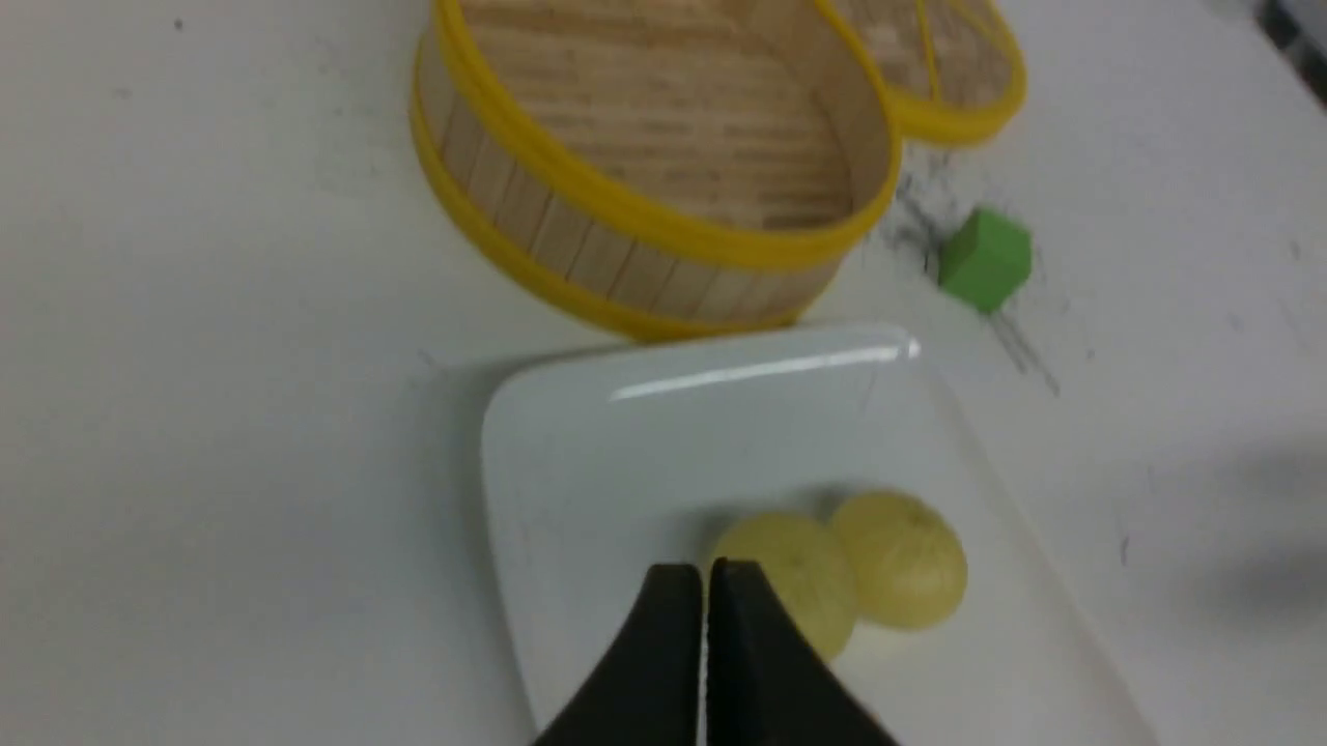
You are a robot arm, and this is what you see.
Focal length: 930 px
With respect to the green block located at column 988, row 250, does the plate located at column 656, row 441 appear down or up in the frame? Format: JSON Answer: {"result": "down"}
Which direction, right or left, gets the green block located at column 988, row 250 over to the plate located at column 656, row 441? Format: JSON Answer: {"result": "left"}
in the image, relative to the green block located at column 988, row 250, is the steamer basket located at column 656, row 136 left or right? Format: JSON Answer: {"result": "left"}
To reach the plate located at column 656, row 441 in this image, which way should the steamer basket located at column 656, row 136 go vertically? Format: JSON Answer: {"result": "down"}
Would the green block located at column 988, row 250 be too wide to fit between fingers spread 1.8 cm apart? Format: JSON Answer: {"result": true}
